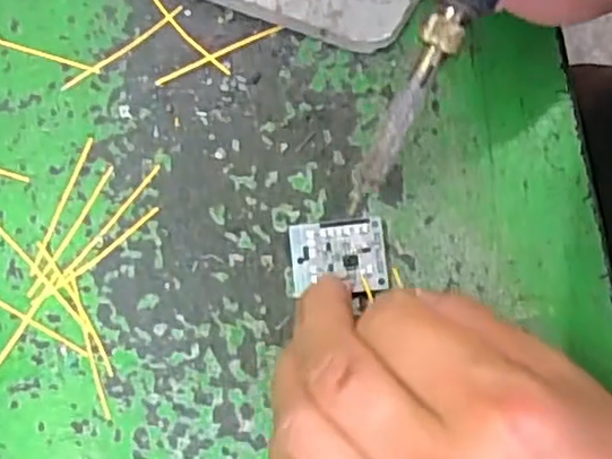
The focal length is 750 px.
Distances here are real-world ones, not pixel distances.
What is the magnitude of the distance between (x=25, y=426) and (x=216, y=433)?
0.06 metres

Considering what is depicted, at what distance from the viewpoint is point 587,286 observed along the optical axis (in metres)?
0.27

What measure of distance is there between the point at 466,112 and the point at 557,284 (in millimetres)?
70

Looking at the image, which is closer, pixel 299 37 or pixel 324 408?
pixel 324 408

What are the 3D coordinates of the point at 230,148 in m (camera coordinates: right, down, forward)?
(-0.027, -0.029, 0.271)

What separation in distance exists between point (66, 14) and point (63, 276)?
0.10 metres

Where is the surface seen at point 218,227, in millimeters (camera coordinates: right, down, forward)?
(-31, -1, 263)

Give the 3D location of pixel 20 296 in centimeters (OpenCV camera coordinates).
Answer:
(-9.7, 2.3, 25.4)

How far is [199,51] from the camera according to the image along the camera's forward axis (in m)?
0.28

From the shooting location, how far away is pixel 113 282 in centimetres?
25.7

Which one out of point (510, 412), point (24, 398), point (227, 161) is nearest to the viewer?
point (510, 412)

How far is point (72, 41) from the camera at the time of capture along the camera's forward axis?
10.98 inches

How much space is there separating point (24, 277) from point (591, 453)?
0.18 metres

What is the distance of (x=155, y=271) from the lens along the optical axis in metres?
0.26

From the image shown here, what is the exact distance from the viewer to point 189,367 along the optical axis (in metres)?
0.25

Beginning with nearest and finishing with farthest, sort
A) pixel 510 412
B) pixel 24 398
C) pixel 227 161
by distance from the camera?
pixel 510 412, pixel 24 398, pixel 227 161

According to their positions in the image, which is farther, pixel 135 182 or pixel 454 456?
pixel 135 182

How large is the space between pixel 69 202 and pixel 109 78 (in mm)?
49

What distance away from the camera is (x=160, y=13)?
282 millimetres

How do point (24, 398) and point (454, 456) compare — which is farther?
point (24, 398)

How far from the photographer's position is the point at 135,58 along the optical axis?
0.28m

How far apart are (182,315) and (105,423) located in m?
0.04

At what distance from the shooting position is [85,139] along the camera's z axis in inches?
10.59
